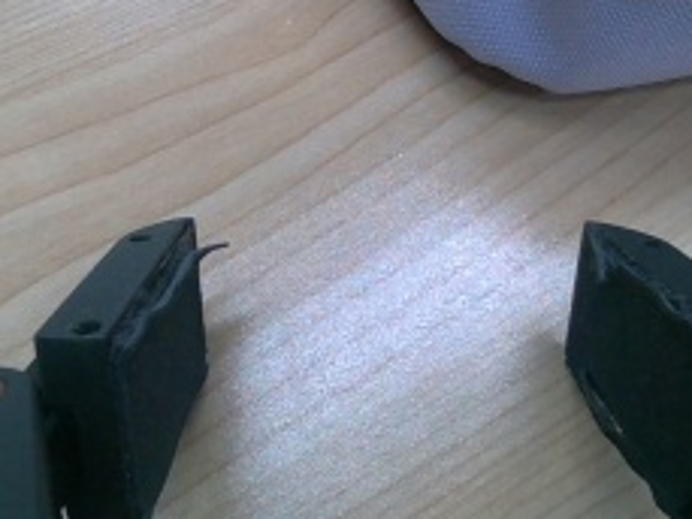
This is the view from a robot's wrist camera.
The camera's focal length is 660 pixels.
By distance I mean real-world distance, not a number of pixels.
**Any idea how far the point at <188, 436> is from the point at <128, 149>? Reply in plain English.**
The actual distance between the point at <188, 436> and the point at <128, 149> is close to 6 cm.

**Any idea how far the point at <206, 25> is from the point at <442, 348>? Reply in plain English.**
The actual distance between the point at <206, 25> and the point at <442, 348> is close to 9 cm.

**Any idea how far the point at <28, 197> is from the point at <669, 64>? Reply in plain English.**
The actual distance between the point at <28, 197> and the point at <669, 64> is close to 12 cm.

